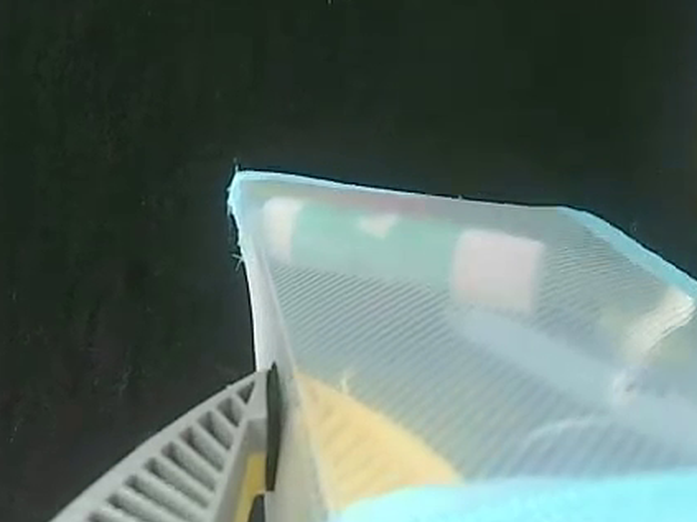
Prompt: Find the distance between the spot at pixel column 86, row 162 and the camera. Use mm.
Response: 263 millimeters

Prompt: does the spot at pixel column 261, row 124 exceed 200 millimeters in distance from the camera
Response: Yep

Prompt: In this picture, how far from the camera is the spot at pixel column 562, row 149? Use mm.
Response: 268 millimeters

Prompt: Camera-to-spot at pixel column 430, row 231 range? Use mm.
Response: 226 millimeters

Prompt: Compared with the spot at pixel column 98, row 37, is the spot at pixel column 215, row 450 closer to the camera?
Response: Yep

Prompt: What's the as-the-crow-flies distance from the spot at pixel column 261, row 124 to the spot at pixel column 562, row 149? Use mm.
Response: 107 millimeters

